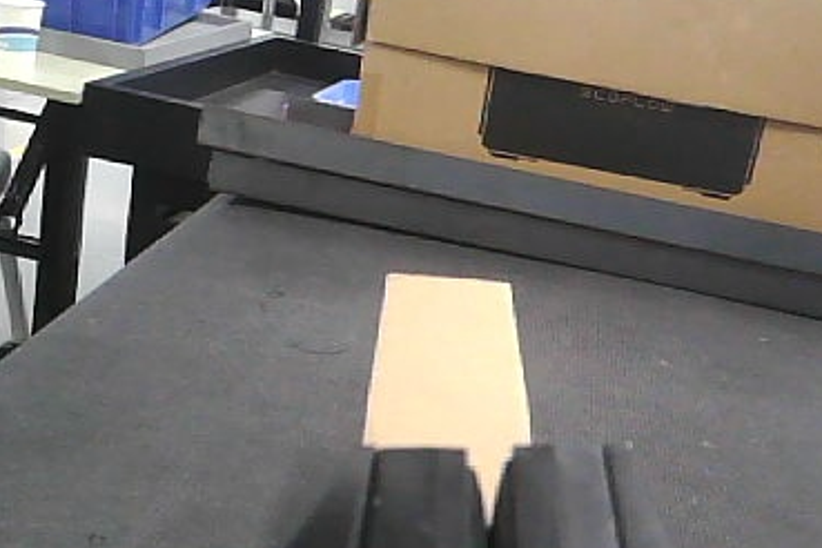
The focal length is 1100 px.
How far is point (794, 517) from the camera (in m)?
0.624
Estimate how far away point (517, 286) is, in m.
0.892
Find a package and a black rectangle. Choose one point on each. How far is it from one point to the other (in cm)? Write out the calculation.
Package: at (705, 74), depth ≈ 92.9 cm
Black rectangle: at (611, 130), depth ≈ 95.2 cm
Offset across the image ≈ 8.8 cm
Depth offset = 95.2 - 92.9 = 2.3 cm
Total distance = sqrt(offset across the image^2 + depth offset^2) = sqrt(8.8^2 + 2.3^2) = 9.1 cm
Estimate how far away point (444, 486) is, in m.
0.099
